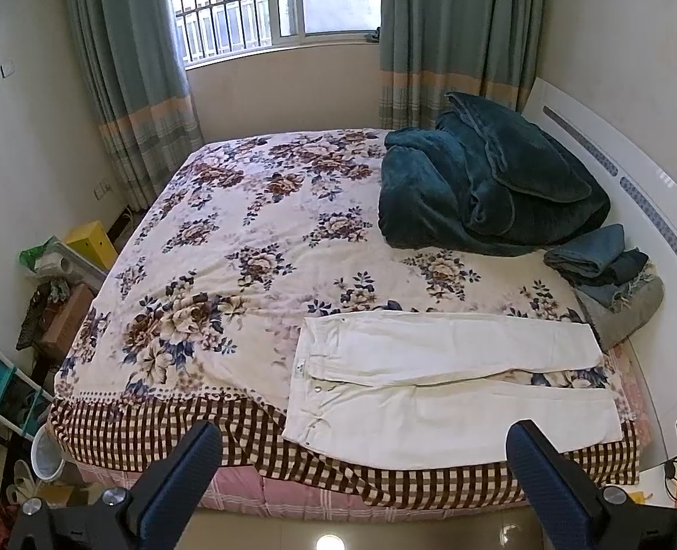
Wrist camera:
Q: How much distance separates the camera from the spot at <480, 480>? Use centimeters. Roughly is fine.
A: It's roughly 55 centimeters from the lens.
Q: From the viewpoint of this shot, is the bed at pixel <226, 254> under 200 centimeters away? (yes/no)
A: Yes
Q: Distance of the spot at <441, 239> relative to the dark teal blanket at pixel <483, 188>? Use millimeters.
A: I get 211 millimeters.
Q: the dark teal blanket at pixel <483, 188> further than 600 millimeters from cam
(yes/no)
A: Yes
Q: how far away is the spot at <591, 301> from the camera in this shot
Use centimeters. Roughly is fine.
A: 79 centimeters, roughly.
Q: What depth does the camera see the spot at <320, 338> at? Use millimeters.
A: Approximately 828 millimeters.
